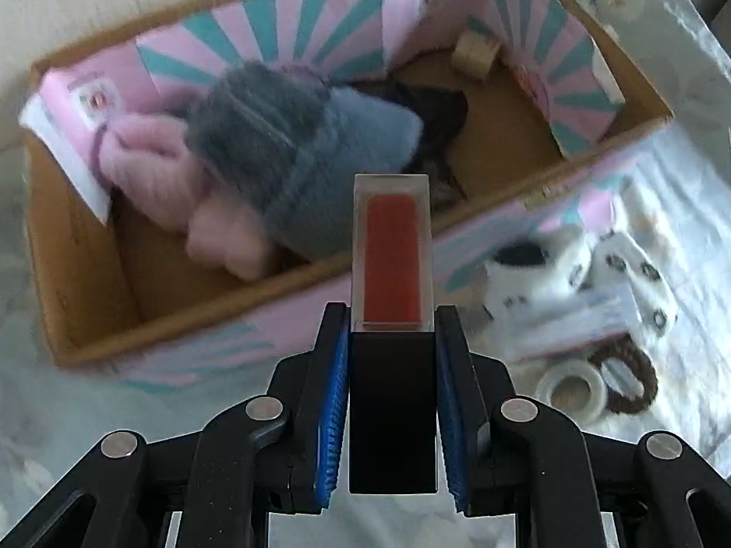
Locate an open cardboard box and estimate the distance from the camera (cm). column 96, row 283, 21.3 centimetres
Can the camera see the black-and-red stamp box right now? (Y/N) Y.
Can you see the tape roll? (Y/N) Y.
